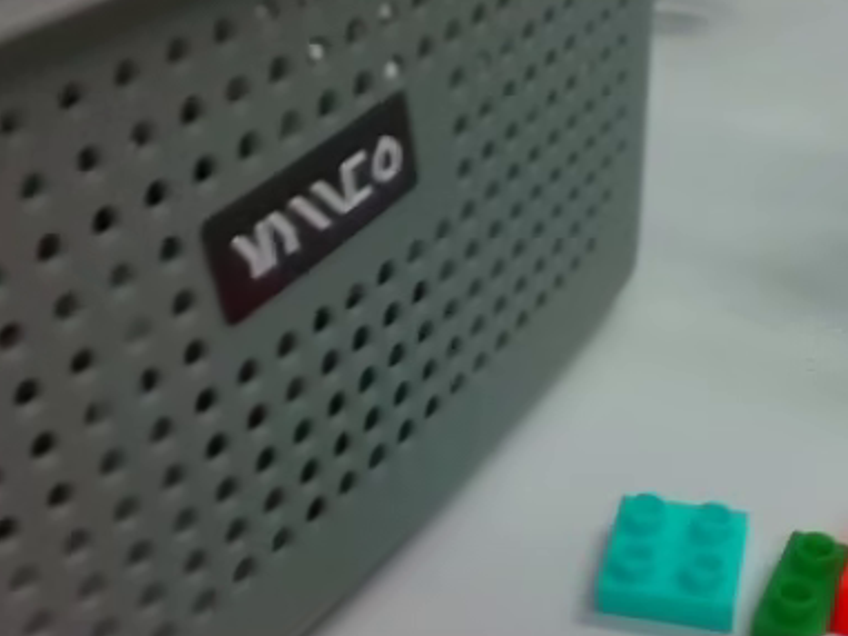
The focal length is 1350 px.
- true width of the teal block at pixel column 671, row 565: 31 mm
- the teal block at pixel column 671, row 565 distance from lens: 310 mm
